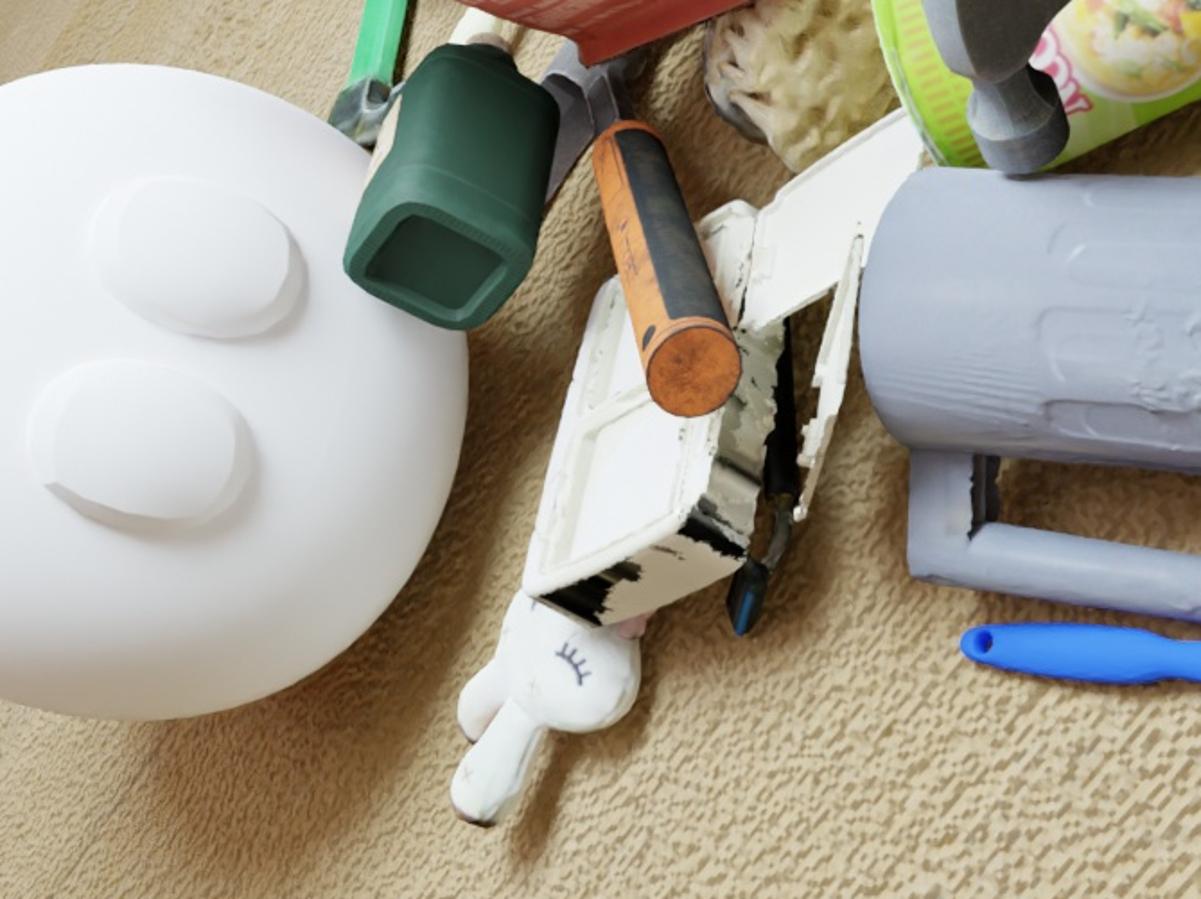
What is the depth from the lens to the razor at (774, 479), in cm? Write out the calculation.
Edges: (792, 331), (733, 626)
True span across the view: about 10.8 cm
Apparent span = sqrt((792 - 733)^2 + (626 - 331)^2) = 301 px
Focal length: about 1650 px
Depth = focal length * true span / apparent span = 1650 * 10.8 / 301 = 59.2 cm
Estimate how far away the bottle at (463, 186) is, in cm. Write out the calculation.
Edges: (510, 54), (414, 316)
True span across the view: about 10.9 cm
Apparent span = sqrt((510 - 414)^2 + (316 - 54)^2) = 279 px
Depth = focal length * true span / apparent span = 1650 * 10.9 / 279 = 64.5 cm
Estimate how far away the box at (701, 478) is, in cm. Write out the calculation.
Edges: (903, 113), (524, 593)
True span across the view: about 20.5 cm
Apparent span = sqrt((903 - 524)^2 + (593 - 113)^2) = 612 px
Depth = focal length * true span / apparent span = 1650 * 20.5 / 612 = 55.3 cm
